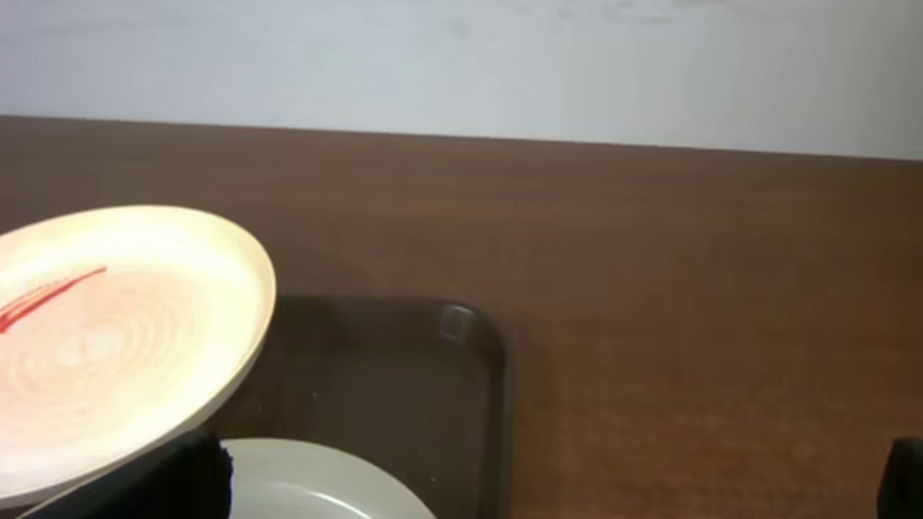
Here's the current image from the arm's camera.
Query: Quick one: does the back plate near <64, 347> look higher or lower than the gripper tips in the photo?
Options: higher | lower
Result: higher
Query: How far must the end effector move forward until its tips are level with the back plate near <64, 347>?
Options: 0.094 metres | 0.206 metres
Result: 0.206 metres
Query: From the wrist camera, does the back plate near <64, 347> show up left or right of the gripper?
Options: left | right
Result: left
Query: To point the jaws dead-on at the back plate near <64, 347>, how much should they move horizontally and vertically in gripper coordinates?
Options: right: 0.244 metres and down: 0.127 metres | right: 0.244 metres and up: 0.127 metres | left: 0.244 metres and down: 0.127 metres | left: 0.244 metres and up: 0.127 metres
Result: left: 0.244 metres and down: 0.127 metres
